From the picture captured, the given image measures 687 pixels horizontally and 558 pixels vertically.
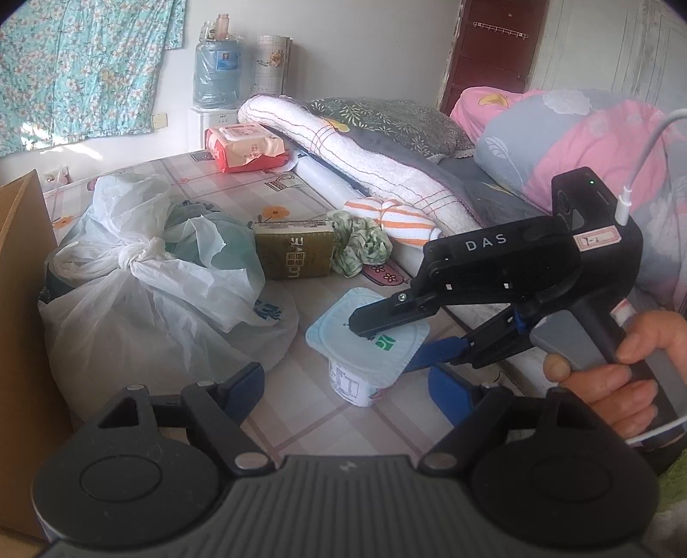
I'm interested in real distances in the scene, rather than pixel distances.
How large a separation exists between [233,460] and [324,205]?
41.0 centimetres

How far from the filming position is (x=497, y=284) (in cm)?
15.4

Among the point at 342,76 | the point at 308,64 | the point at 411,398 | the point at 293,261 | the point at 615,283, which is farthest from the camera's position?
the point at 342,76

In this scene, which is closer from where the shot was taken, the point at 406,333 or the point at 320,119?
the point at 406,333

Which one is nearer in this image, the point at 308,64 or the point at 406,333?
the point at 406,333

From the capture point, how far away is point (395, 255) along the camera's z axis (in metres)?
0.373

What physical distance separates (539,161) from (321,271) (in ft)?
1.477

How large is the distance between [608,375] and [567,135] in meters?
0.490

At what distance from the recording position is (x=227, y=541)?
1.46 inches

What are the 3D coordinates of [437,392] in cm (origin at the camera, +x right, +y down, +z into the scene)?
(3.8, 4.1, 12.7)

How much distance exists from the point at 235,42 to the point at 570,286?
1805 mm

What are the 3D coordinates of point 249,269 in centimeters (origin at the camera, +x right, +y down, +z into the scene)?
(-7.3, -1.8, 23.2)

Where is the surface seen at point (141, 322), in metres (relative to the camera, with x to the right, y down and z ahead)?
(-0.127, 0.018, 0.169)

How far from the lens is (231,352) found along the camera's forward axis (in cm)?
20.3

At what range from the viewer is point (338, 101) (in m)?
0.577

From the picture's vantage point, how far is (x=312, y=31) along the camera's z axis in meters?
1.527

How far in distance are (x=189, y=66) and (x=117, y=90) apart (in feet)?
1.426

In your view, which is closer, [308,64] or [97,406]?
[97,406]

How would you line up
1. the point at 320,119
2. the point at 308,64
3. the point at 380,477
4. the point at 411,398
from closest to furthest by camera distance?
1. the point at 380,477
2. the point at 411,398
3. the point at 320,119
4. the point at 308,64

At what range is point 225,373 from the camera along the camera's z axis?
0.654 feet

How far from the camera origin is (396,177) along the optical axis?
41.5 cm

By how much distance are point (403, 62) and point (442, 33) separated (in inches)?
23.08

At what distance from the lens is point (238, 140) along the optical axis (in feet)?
1.540
